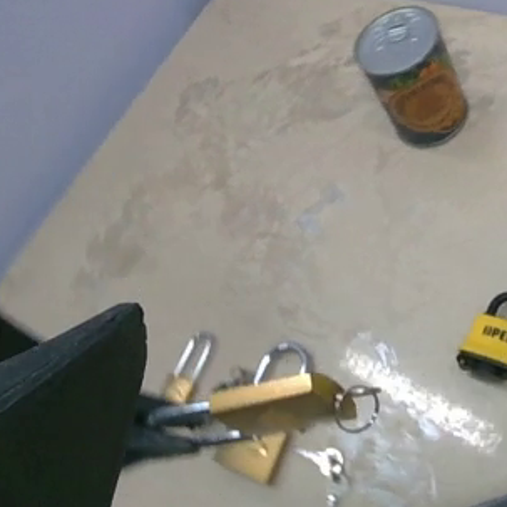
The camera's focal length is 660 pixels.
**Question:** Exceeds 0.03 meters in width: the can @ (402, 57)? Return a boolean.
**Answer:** True

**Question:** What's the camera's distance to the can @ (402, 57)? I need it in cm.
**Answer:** 53.8 centimeters.

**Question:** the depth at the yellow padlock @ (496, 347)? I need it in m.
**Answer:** 0.477 meters.

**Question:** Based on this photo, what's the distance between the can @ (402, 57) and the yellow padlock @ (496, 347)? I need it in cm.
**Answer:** 24.3 centimeters.

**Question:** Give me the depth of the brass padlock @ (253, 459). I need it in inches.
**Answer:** 20.8 inches.

